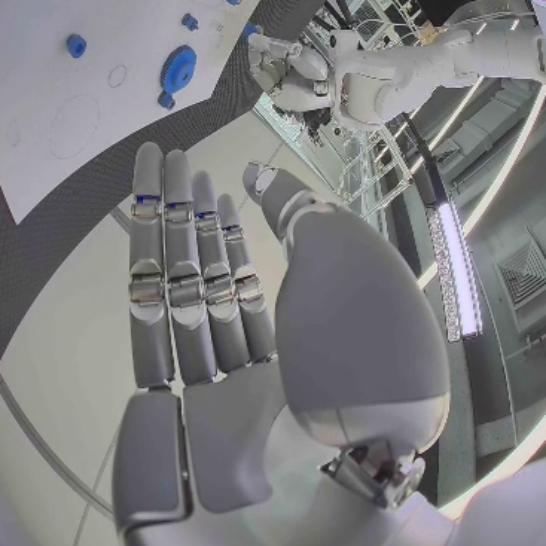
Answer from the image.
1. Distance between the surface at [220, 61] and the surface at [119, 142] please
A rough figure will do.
Around 23 cm
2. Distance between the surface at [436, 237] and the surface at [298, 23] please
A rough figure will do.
Around 70 cm
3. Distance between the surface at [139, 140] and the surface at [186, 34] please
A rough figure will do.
Around 16 cm
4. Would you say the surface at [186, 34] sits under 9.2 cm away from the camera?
Nope
